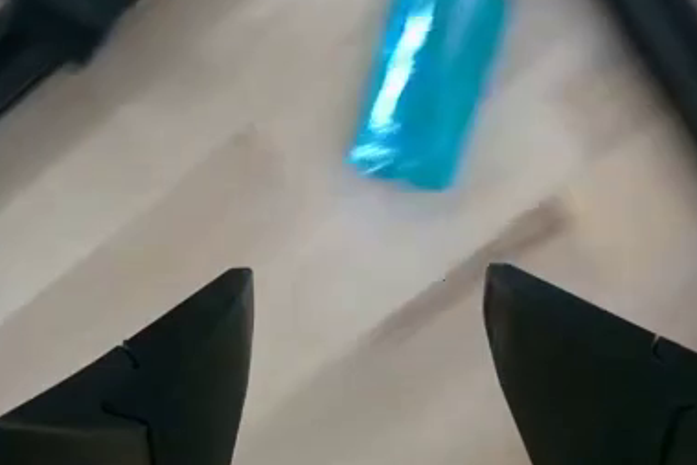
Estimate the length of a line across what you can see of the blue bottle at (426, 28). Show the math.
True size: about 3.6 cm
Endpoints: (389, 18), (496, 48)
Size in pixels = sqrt((496 - 389)^2 + (48 - 18)^2) = 111 px
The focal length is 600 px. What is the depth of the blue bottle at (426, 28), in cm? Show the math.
Depth = focal length * true size / size in pixels = 600 * 3.6 / 111 = 19.5 cm
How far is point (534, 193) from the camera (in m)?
0.215
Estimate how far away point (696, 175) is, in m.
0.216
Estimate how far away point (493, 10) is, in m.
0.185
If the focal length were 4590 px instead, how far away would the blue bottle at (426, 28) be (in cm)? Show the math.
Depth = focal length * true size / size in pixels = 4590 * 3.6 / 111 = 148.9 cm
